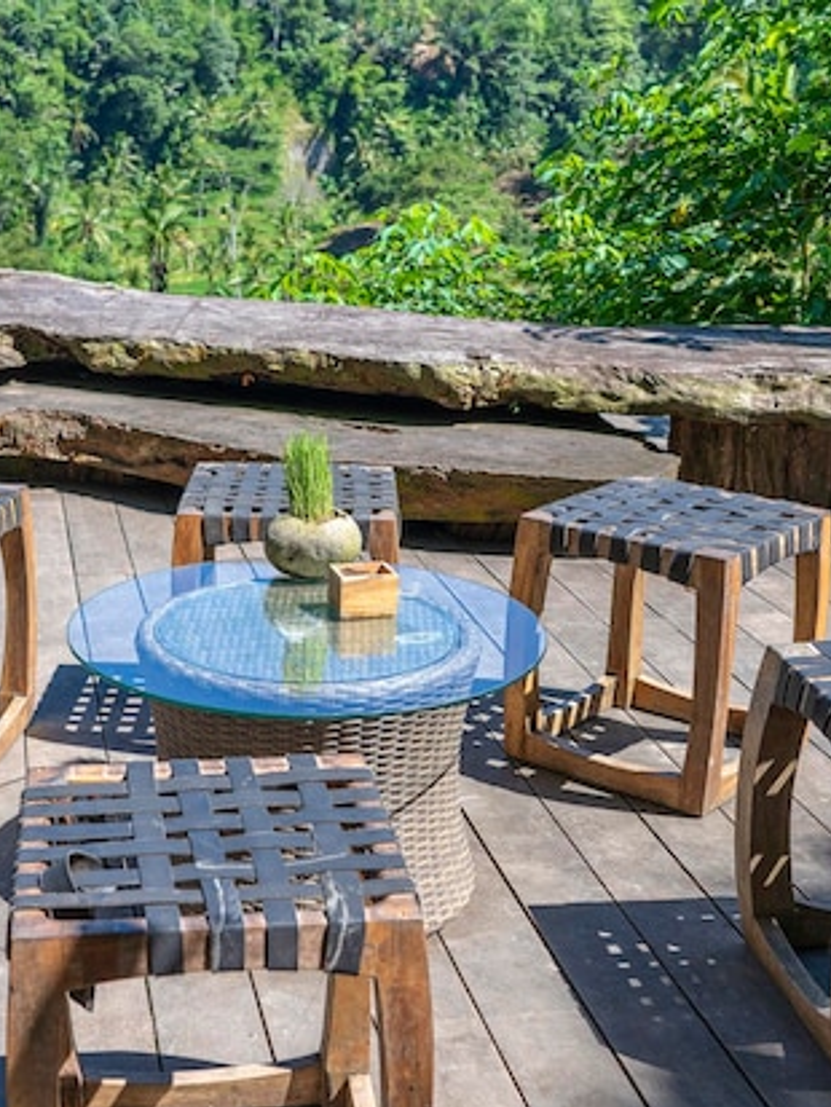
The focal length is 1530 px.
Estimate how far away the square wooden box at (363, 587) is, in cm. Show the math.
Edge pixels: (327, 590), (400, 590)
Physical size ≈ 11.4 cm
Size in the image = 400 - 327 = 73 px
Distance = focal length × physical size / size in the image = 1530 × 11.4 / 73 = 238.9 cm
